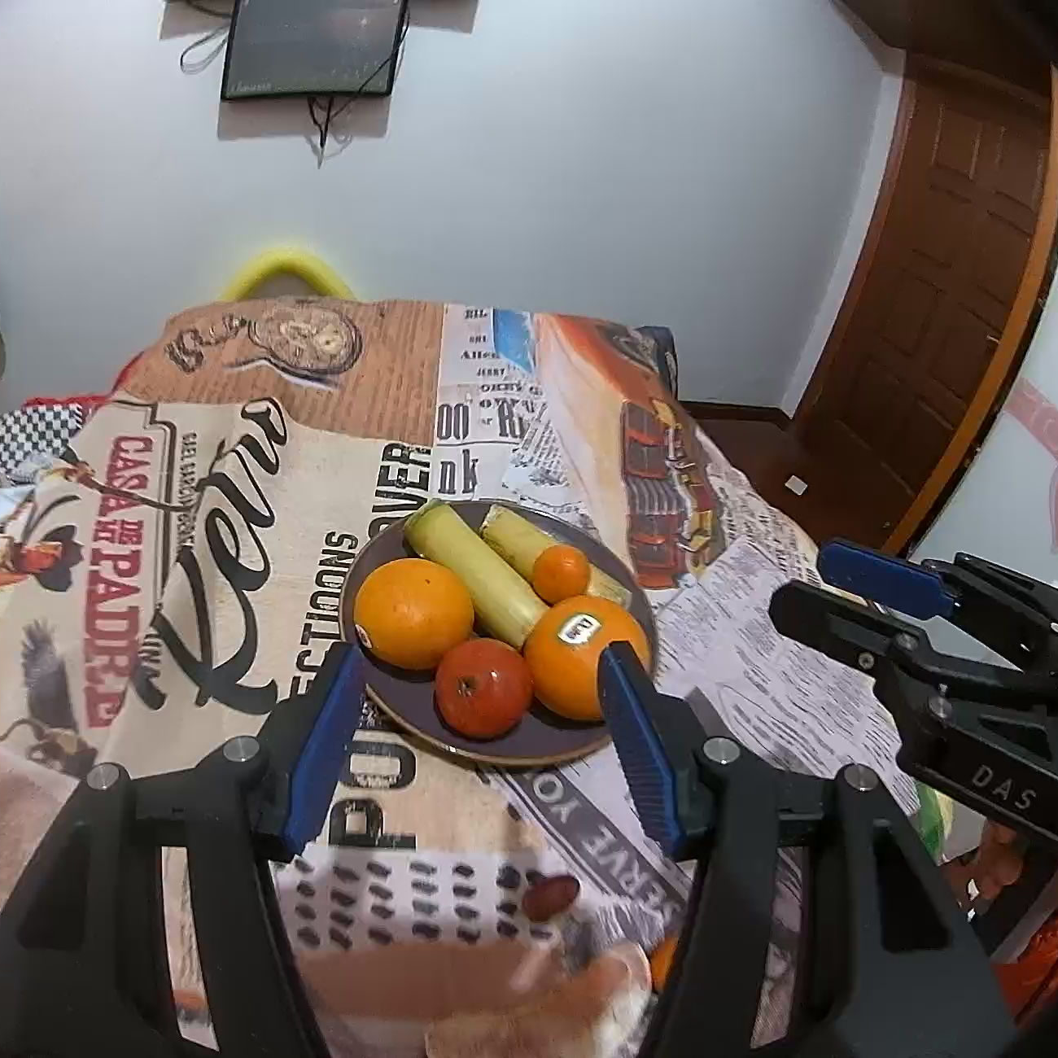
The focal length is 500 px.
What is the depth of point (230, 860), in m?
0.05
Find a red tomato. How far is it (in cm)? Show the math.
Location: (484, 681)
Opposite edges: (435, 688), (532, 688)
Size in the image = 532 − 435 = 97 px
Actual size ≈ 4.7 cm
Depth = focal length × actual size ÷ size in the image = 500 × 4.7 ÷ 97 = 24.2 cm
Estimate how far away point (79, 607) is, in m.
0.22
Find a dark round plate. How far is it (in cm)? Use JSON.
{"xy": [544, 740], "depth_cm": 24.0}
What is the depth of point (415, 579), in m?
0.26
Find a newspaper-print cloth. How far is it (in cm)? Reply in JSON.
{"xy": [268, 417], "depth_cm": 37.4}
